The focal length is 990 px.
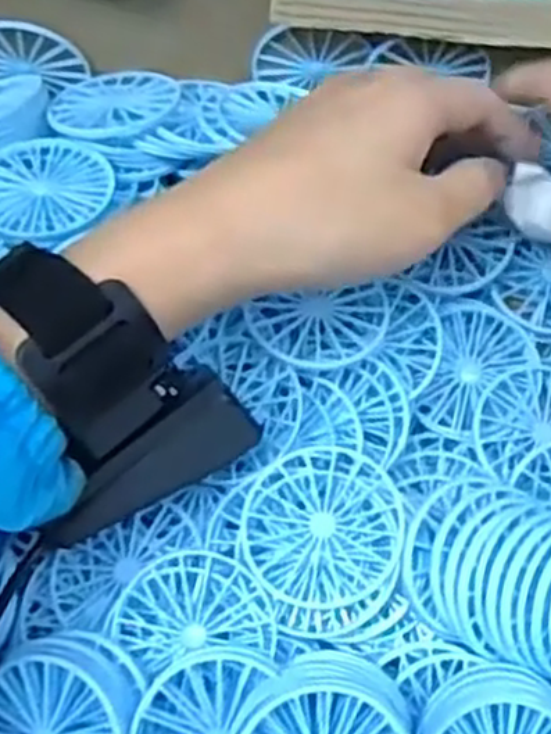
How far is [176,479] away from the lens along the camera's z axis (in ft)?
1.004

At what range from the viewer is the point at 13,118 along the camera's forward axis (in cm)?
39.2

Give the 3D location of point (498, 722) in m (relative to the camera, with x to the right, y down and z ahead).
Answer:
(0.065, 0.102, 0.279)

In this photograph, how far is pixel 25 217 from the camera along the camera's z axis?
0.366 metres

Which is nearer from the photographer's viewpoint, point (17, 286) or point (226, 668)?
point (17, 286)

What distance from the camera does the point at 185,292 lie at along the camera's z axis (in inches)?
10.97

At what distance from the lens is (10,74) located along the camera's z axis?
0.408 metres

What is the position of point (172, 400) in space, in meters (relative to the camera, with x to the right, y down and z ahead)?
(-0.030, 0.010, 0.304)

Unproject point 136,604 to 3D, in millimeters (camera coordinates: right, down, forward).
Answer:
(-42, 74, 314)

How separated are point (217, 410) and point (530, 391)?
0.393 feet

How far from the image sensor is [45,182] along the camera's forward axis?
14.94 inches

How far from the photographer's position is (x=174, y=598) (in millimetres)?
315

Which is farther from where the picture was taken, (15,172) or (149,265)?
(15,172)

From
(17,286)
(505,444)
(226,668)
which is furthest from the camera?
(505,444)

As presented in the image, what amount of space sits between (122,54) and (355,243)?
0.535 ft

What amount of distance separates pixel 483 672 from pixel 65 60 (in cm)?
28.3

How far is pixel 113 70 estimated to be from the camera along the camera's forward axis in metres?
0.411

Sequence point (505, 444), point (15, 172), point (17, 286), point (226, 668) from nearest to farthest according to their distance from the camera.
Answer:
1. point (17, 286)
2. point (226, 668)
3. point (505, 444)
4. point (15, 172)

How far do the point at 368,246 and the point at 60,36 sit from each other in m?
0.174

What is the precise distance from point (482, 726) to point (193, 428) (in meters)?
0.121

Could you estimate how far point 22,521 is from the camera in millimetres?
267

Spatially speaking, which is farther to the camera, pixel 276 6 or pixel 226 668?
pixel 276 6

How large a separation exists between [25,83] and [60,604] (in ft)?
0.670
